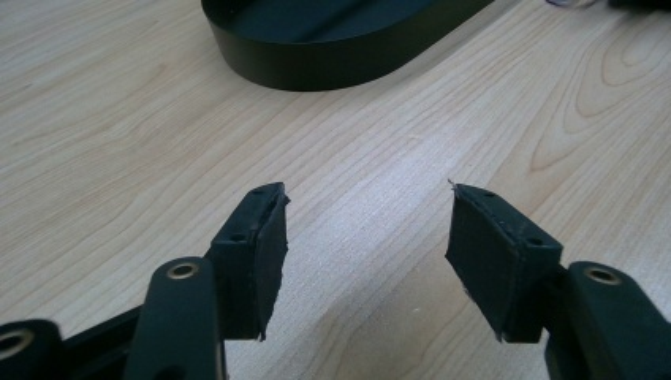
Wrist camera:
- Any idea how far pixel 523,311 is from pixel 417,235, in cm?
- roughly 6.9 centimetres
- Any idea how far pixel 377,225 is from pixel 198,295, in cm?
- roughly 9.4 centimetres
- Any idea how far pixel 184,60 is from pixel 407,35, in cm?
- roughly 14.9 centimetres
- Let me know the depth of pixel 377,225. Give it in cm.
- roughly 14.6 centimetres
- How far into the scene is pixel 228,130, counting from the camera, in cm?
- roughly 18.9 centimetres
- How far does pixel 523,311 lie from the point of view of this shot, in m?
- roughly 0.072 metres
